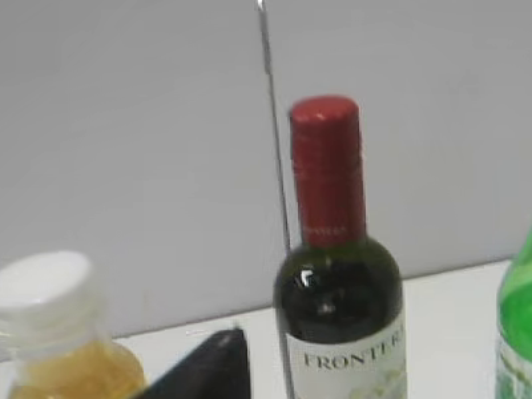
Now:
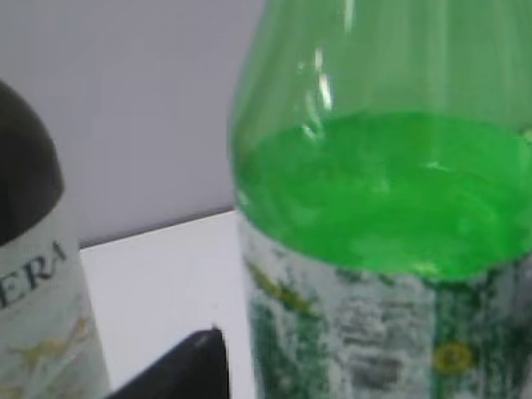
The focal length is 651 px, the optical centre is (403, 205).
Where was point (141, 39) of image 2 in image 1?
[406, 159]
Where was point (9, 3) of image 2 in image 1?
hidden
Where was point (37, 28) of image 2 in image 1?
hidden
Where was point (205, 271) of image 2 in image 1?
[439, 321]
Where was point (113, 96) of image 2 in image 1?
[385, 195]
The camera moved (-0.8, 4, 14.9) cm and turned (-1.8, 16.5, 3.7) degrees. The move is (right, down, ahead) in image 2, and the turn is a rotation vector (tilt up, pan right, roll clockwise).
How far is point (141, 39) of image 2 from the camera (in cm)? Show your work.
Same point in image 1: (406, 159)
Lens distortion: small
Without the rotation = (406, 159) rotated by (1.8, -16.5, -3.7) degrees = (209, 142)
Parallax in y = 142 − 39 = 103 px
Pixels from centre = 142 − 205 = -63 px
Depth = (focal length × move down − pixels from centre × move ahead) / parallax = (651 × 4 − (-63) × 14.9) / 103 = (2604 − (-938.7)) / 103 = 3542.7 / 103 = 34.4 cm
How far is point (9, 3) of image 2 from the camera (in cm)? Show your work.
Same point in image 1: hidden, so can't triangulate
Estimated depth ≈ 30.7 cm
